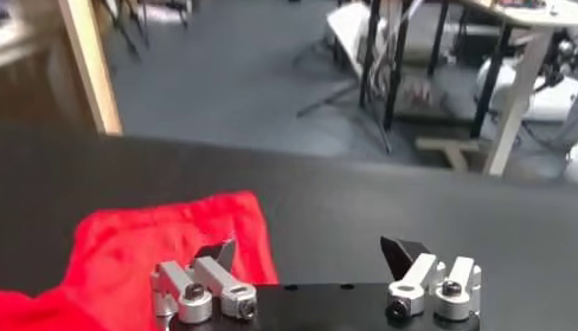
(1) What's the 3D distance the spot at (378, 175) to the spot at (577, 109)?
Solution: 276.1 cm
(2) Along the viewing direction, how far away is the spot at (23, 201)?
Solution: 34.1 cm
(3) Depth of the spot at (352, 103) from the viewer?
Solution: 248.3 cm
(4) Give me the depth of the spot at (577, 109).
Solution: 247.1 cm
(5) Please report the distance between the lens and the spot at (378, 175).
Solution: 39.0 cm
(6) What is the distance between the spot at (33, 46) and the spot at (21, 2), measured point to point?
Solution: 11.4 cm
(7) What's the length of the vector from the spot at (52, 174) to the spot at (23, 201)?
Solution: 4.2 cm
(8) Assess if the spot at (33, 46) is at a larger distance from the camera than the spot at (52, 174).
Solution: yes
